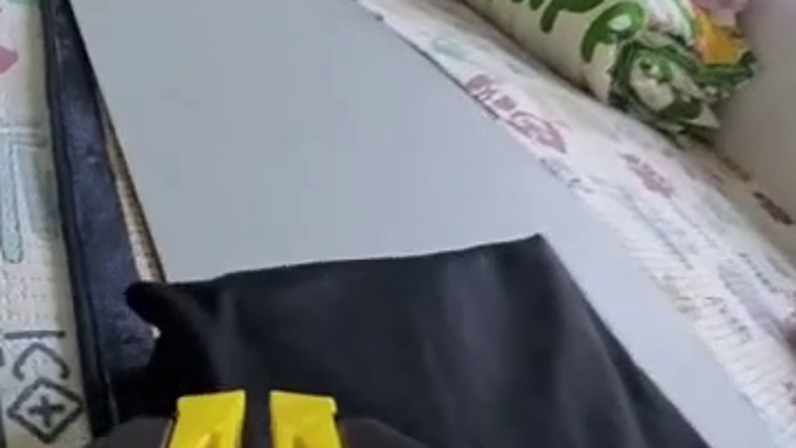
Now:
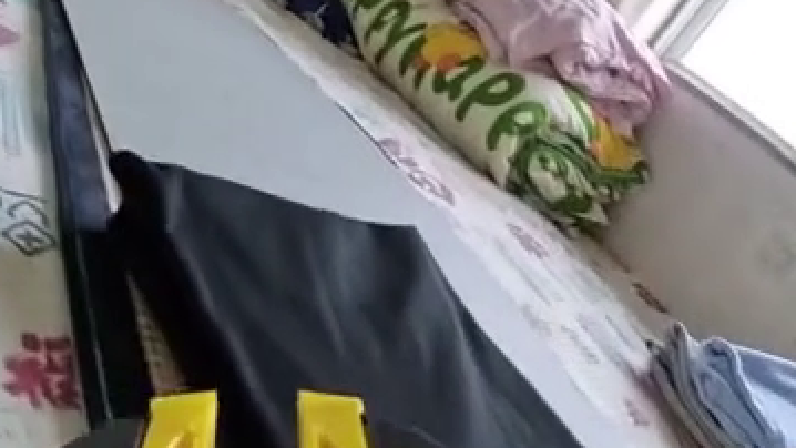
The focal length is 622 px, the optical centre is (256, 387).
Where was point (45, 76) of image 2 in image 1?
[49, 109]
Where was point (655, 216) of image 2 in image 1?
[769, 112]
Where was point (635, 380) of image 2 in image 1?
[788, 344]
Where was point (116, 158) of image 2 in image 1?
[137, 289]
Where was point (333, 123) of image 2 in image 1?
[412, 71]
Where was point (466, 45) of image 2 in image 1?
out of view
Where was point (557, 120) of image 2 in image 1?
[655, 19]
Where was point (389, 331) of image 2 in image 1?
[541, 437]
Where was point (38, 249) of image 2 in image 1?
[60, 426]
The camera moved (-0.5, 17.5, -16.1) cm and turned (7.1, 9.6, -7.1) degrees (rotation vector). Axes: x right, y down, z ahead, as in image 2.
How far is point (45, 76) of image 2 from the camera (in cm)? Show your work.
In image 1: (49, 109)
Lens distortion: too large to triangulate
Estimated depth ≈ 77.2 cm
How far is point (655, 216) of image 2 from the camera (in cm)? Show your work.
In image 1: (769, 112)
Lens distortion: too large to triangulate
Estimated depth ≈ 228.8 cm
